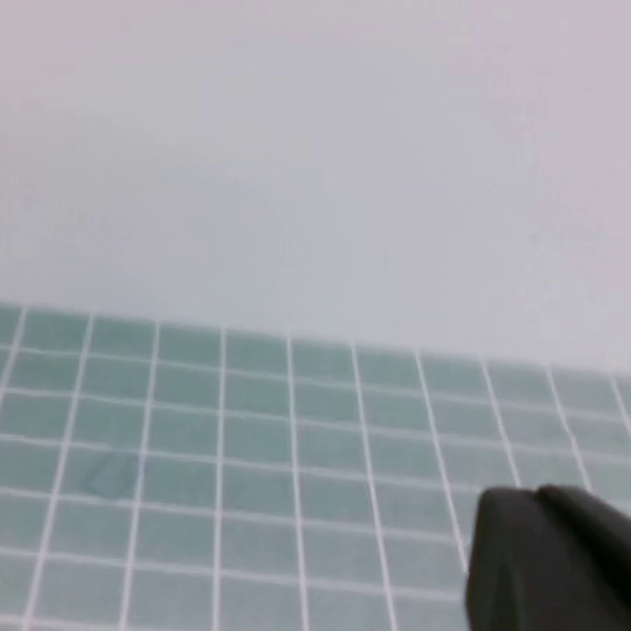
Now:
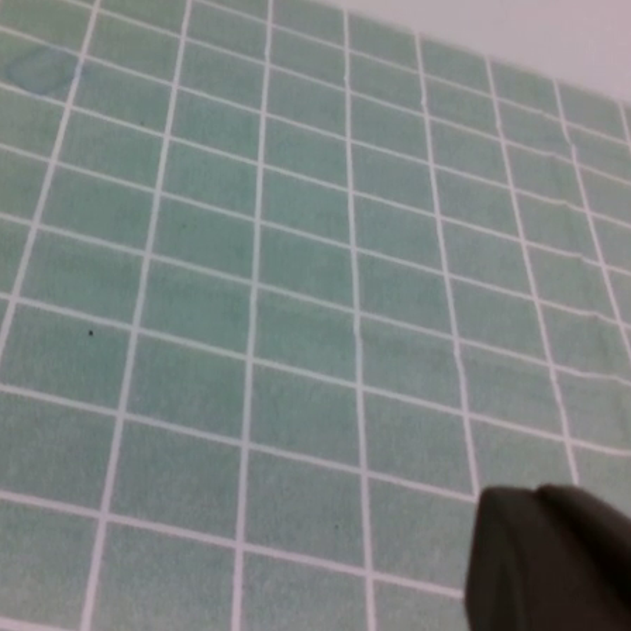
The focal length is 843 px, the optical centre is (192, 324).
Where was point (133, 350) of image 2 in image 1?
out of view
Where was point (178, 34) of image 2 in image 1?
[216, 410]
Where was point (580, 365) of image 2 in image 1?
out of view
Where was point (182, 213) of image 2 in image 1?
[238, 590]
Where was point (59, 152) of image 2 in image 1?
[134, 554]
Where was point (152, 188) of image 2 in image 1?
[212, 568]
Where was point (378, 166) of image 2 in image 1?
[399, 500]
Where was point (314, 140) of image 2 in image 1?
[341, 486]
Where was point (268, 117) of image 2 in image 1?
[299, 473]
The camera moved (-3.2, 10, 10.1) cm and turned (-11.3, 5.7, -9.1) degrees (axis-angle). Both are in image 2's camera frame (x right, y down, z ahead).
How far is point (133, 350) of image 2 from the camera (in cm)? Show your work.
In image 1: out of view, so can't triangulate
Depth by eye ~ 32.4 cm
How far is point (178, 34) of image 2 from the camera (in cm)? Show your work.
In image 1: (216, 410)
Lens distortion: small
Corrected for the turn = (216, 410) rotated by (11.3, -5.7, 9.1) degrees = (131, 240)
Parallax in y = 240 - 34 = 206 px
Pixels from centre = 240 - 324 = -84 px
Depth = (focal length * move down - pixels from centre * move ahead) / parallax = (843 * 10 - (-84) * 10.1) / 206 = (8430 - (-848.4)) / 206 = 9278.4 / 206 = 45.0 cm
